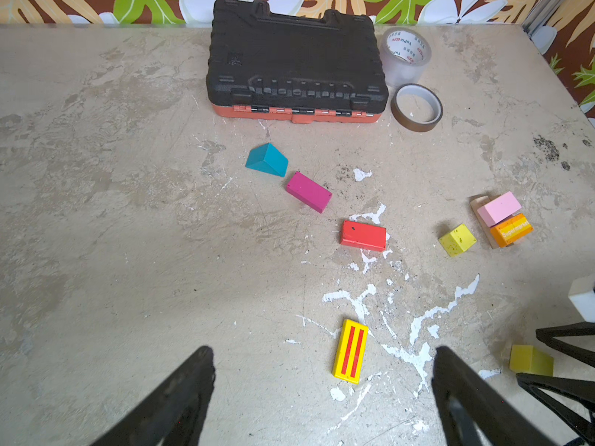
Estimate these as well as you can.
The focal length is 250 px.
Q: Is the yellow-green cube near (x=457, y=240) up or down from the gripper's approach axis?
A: down
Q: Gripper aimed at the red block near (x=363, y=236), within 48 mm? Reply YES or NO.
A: NO
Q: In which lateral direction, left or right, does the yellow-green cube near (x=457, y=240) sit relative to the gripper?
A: right
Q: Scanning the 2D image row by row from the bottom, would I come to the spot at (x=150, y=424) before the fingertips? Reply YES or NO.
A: YES
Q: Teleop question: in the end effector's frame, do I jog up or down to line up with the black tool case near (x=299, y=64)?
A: up
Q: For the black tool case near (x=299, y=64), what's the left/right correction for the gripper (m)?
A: 0.031 m to the left
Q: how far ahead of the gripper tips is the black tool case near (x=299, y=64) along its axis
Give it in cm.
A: roughly 36.7 cm
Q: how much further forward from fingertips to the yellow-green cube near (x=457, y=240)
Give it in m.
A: roughly 0.229 m
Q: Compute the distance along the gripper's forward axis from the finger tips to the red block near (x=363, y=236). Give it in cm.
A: roughly 23.0 cm
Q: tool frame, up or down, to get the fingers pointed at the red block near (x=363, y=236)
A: down
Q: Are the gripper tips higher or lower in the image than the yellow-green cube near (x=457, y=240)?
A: lower
